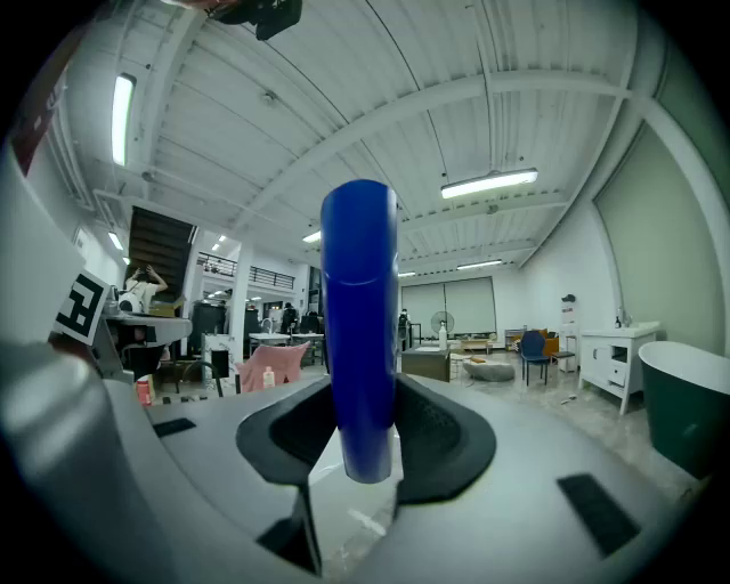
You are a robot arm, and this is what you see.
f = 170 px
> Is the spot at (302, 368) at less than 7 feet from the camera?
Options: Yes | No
No
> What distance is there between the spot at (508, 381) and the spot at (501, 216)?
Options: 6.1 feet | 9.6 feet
9.6 feet
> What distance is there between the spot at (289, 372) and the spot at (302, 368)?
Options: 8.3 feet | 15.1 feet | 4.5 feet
8.3 feet
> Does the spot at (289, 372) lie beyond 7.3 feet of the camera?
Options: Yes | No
No
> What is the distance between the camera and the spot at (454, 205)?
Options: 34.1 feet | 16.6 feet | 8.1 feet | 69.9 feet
8.1 feet
